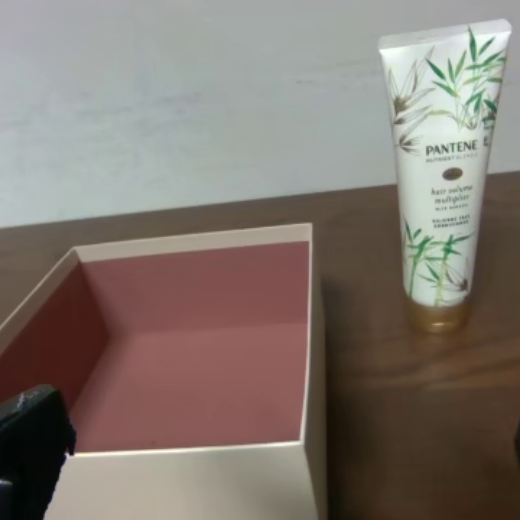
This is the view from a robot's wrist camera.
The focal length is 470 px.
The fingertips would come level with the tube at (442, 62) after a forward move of 22 centimeters.
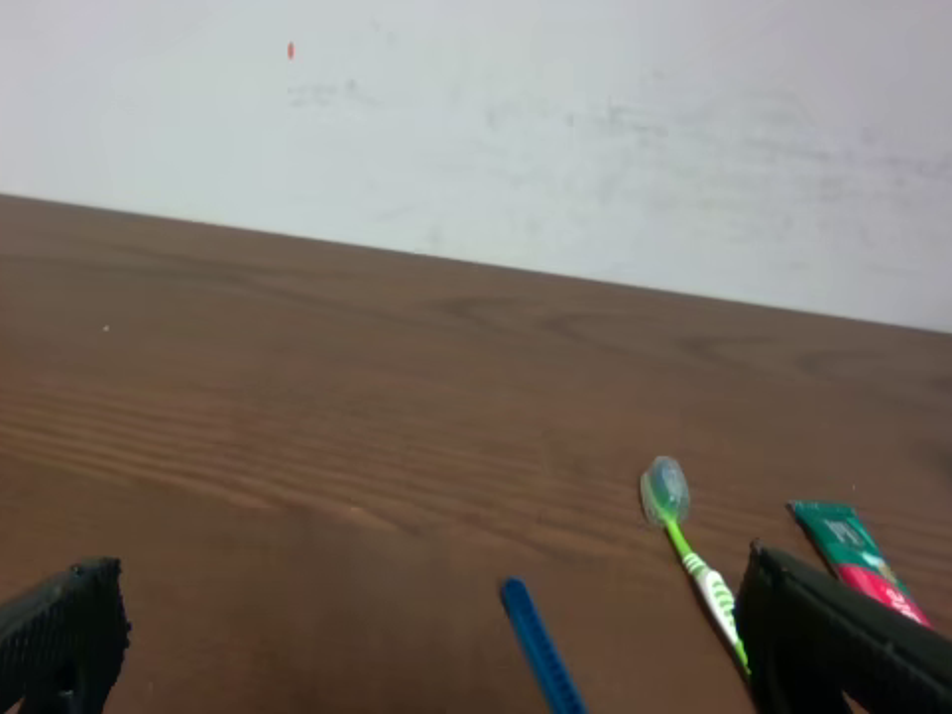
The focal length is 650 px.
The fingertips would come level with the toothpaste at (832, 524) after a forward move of 20 centimeters.
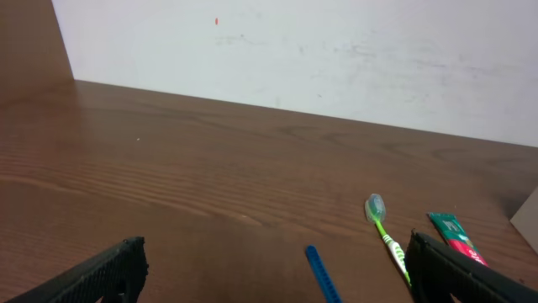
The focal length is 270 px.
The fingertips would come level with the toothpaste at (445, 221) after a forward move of 20 centimeters.
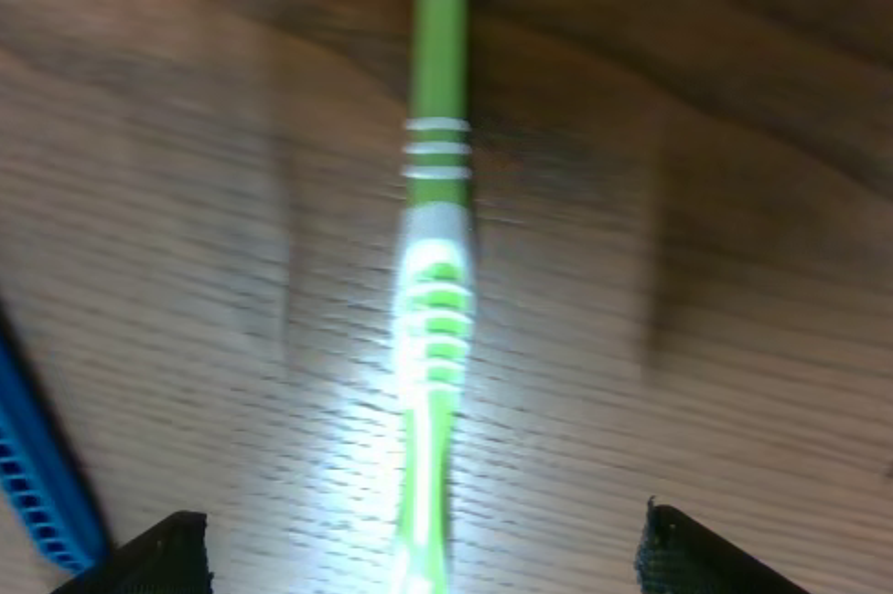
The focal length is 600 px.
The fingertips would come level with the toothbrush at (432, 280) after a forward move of 2 centimeters.
